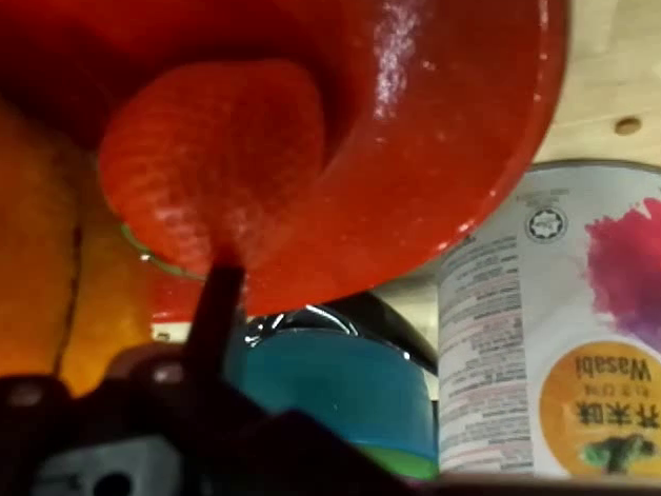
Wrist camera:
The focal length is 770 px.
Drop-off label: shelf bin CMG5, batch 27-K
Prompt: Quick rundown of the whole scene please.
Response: A strawberry-like object sits against a shiny red dish, with dark gripper parts at the lower left. An orange, fuzzy-looking item is on the left, and a teal container is below the dish. A printed can is on the right, over a pale wood-look surface.

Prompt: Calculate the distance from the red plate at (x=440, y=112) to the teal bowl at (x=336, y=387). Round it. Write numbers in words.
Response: Sixteen centimetres.

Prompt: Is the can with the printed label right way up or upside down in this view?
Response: The can appears upside down in this view, with its label text inverted.

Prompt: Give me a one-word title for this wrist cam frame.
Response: Strawberry

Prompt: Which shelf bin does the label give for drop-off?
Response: Shelf bin CMG5

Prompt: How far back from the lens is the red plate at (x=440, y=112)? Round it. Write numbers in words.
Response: Fifteen centimetres.

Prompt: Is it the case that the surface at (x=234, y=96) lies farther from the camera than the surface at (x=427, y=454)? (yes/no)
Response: No.

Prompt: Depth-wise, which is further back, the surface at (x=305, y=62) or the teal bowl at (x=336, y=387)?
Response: The teal bowl at (x=336, y=387).

